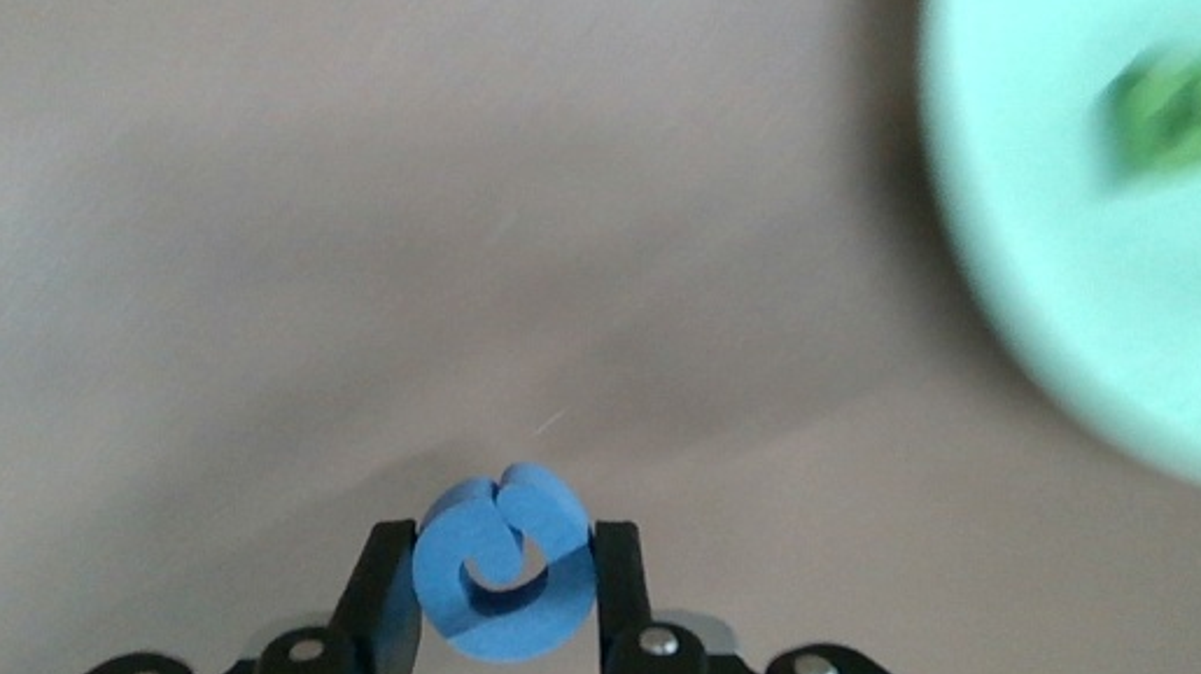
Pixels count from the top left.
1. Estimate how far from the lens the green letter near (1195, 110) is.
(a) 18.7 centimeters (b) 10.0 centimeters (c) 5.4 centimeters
a
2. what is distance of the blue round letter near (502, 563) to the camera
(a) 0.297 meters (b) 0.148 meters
b
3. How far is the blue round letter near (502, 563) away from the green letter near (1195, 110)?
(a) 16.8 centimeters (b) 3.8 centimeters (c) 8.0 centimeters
a
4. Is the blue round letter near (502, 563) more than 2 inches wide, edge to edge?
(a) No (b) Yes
a
